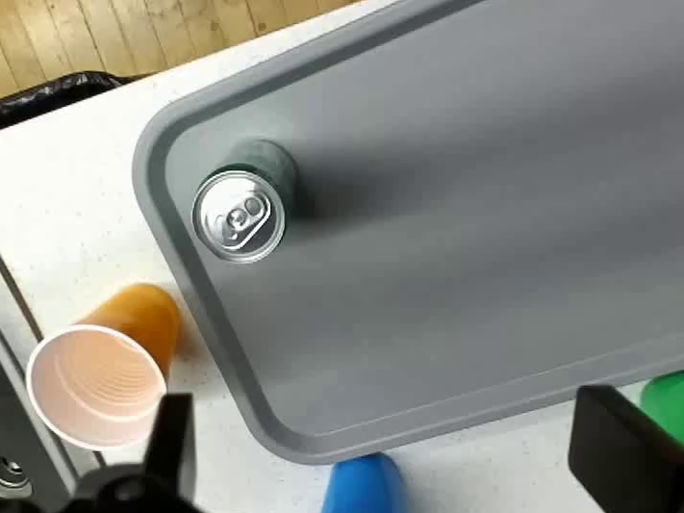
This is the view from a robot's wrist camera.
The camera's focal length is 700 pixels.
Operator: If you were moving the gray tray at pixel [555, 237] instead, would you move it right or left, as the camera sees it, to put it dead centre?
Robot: left
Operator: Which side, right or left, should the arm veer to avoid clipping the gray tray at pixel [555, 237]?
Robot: left
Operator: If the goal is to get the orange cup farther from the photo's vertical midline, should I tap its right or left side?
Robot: right
